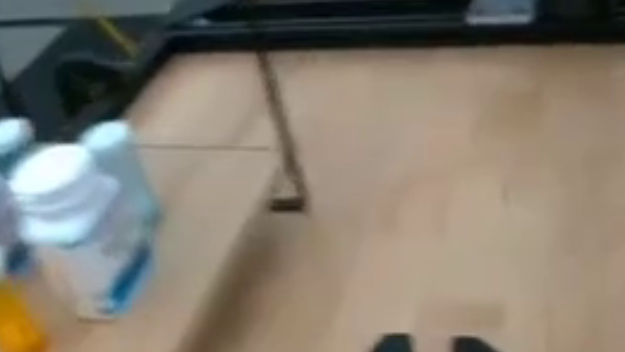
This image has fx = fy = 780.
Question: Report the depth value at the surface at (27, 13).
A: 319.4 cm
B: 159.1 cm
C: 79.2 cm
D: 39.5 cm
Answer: A

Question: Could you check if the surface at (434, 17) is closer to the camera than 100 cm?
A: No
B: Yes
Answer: B

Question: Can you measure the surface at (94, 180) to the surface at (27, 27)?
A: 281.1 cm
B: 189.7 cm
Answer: A

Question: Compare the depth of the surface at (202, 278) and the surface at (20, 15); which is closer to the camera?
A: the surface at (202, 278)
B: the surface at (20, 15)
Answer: A

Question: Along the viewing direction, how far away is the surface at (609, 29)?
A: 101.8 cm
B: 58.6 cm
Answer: B

